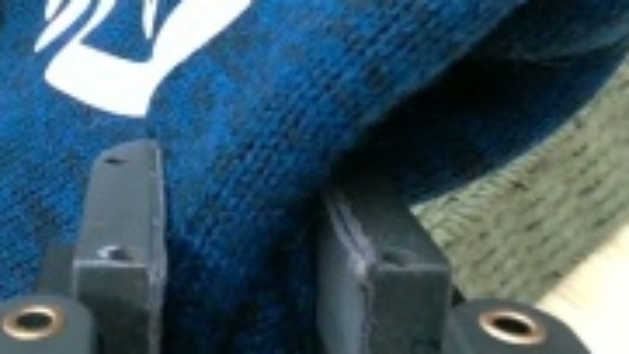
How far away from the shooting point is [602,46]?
0.10 metres

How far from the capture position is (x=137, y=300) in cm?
6.7

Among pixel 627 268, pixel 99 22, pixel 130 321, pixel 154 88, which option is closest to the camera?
pixel 130 321

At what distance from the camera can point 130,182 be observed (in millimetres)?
81

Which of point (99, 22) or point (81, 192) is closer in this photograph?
point (81, 192)

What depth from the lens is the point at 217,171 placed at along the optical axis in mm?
81

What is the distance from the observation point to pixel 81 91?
125 mm

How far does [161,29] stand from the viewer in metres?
0.11

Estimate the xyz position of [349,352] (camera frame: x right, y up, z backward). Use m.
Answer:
(0.003, -0.017, -0.077)

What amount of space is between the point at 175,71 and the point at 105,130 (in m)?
0.02

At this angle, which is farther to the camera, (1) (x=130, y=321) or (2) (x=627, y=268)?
(2) (x=627, y=268)

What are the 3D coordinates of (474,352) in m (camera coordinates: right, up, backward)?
(0.012, -0.014, -0.066)

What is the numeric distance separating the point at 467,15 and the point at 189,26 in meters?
0.04

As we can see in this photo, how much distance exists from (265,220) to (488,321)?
0.078 ft

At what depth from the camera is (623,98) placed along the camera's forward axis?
0.28 meters

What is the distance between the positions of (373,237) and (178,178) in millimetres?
24

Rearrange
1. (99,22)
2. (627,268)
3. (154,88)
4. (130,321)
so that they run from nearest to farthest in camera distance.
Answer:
(130,321) → (154,88) → (99,22) → (627,268)

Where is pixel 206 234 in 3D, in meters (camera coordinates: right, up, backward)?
(-0.012, -0.006, -0.081)

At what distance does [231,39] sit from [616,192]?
0.24 m

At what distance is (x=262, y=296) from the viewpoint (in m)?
0.09

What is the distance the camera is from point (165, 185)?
0.09 metres

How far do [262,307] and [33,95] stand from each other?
0.247ft
